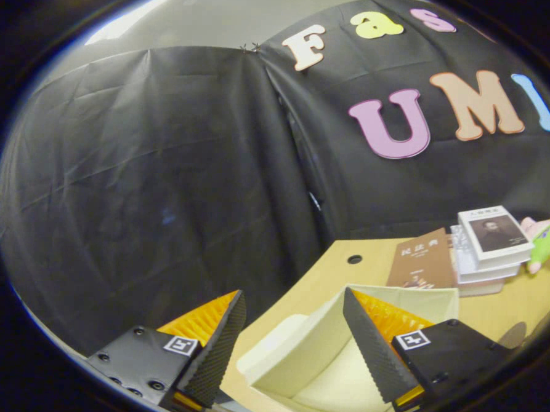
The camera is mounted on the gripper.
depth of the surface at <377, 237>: 86.7 cm
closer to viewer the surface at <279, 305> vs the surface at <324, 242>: the surface at <279, 305>
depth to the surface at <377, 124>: 69.4 cm
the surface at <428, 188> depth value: 63.5 cm
